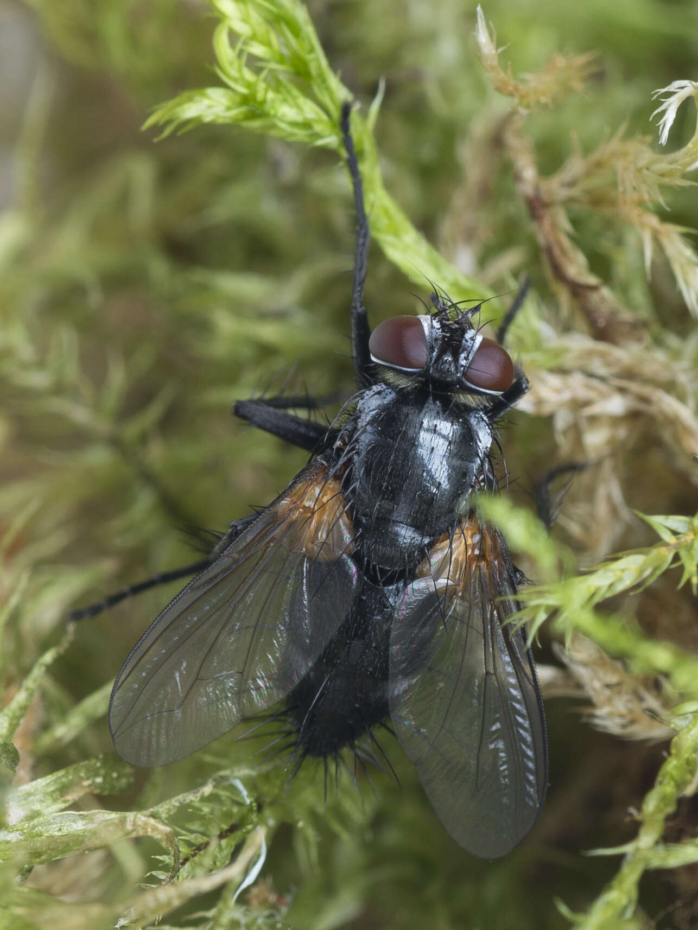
From the image, estimate how long the black fly @ column 366, row 584 really is. Give it in cm. No need to be exact. 1 cm
